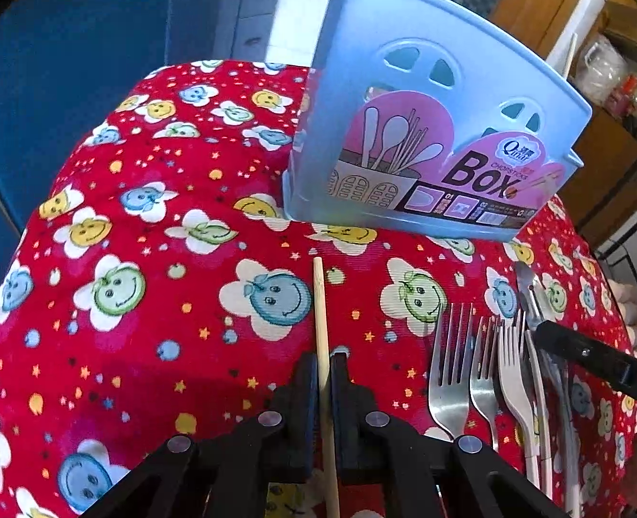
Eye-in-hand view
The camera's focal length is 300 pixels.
Find the depth of the point at (x=558, y=409).
A. 6cm B. 13cm C. 25cm
=> B
Depth reading at the point at (x=341, y=478)?
A. 6cm B. 4cm
=> A
Between the point at (x=117, y=418) and the point at (x=341, y=478), what's the distance?
A. 9cm B. 19cm C. 42cm D. 4cm
=> A
how far is it the point at (x=519, y=332) to the point at (x=431, y=447)
A. 41cm B. 24cm C. 14cm D. 8cm
=> C
How far is the point at (x=117, y=418) from me, looking through this camera?
A. 8cm B. 12cm
=> A
The point at (x=307, y=129) from the point at (x=530, y=408), distance?
A. 13cm B. 9cm C. 19cm D. 29cm
=> C
Is it the point at (x=431, y=447) or the point at (x=307, y=129) that's farther from the camera?
A. the point at (x=307, y=129) B. the point at (x=431, y=447)
=> A
How far off is the point at (x=519, y=332) from whoever took this picture?
A. 28cm B. 16cm
=> B
